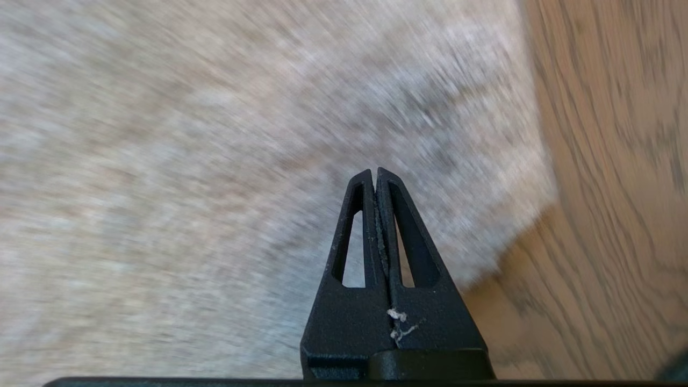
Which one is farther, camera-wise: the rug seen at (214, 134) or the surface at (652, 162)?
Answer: The surface at (652, 162)
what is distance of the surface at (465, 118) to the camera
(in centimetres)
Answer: 14.1 cm
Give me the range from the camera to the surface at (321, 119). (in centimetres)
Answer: 12.8 cm
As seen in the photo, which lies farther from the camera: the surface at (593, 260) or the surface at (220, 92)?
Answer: The surface at (593, 260)
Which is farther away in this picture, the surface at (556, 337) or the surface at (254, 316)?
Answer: The surface at (556, 337)
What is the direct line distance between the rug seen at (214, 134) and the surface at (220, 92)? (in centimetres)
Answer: 1.4 cm
